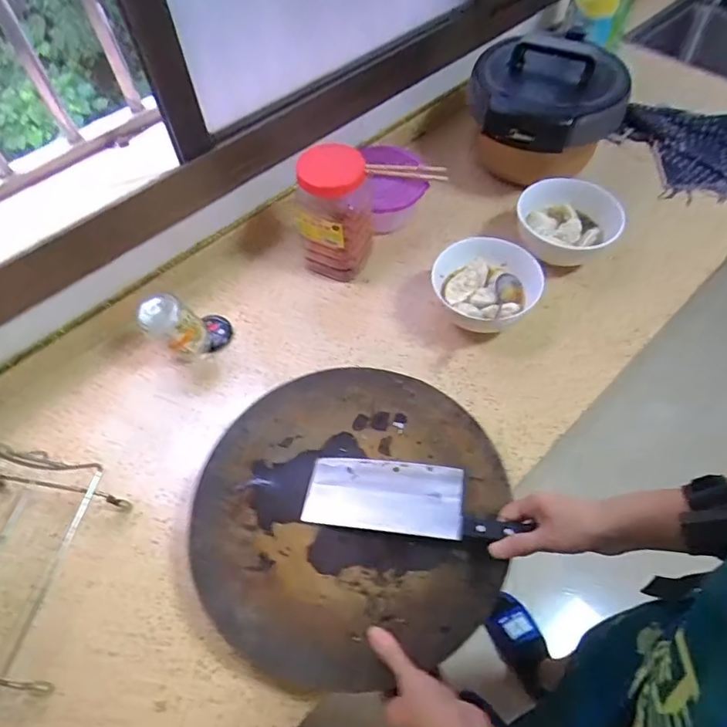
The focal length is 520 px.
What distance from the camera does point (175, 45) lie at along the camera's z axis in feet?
2.090

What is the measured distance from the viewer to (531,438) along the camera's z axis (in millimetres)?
699

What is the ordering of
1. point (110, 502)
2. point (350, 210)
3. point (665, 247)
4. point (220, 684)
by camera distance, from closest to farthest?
1. point (220, 684)
2. point (110, 502)
3. point (350, 210)
4. point (665, 247)

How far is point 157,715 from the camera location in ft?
1.768

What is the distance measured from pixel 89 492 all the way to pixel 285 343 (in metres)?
0.330

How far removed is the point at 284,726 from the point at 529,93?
95.3 cm

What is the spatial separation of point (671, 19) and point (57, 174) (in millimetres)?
1598

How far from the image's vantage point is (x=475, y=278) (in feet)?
2.656

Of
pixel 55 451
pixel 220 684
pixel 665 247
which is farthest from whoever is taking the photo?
pixel 665 247

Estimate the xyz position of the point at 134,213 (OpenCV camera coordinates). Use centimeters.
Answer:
(-35.4, -23.2, 79.9)

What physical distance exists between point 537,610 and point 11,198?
1.395 m

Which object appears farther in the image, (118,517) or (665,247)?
(665,247)

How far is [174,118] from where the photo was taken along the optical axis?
71.5 cm

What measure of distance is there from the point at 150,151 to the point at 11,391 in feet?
1.468

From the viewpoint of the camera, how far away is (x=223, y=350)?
799 millimetres

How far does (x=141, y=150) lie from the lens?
893 millimetres

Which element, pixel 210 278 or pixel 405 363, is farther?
pixel 210 278

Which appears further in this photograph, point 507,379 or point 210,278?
point 210,278

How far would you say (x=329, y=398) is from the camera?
0.685 m

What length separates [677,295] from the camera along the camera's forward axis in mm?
833

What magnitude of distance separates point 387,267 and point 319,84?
32.3 centimetres

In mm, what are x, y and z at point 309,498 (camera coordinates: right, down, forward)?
(-64, 159, 609)

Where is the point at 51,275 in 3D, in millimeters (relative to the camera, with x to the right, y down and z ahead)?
(-471, -132, 778)
